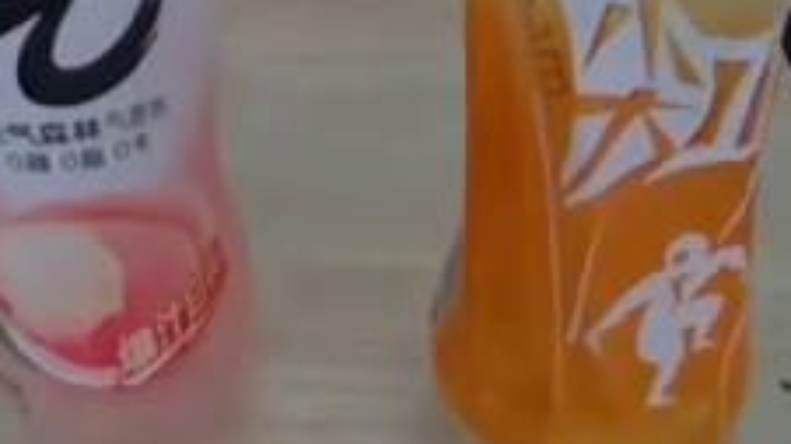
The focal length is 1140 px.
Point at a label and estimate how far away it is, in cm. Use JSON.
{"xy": [593, 340], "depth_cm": 21.4}
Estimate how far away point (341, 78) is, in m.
0.384
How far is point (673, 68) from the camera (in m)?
0.181
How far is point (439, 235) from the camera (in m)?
0.323
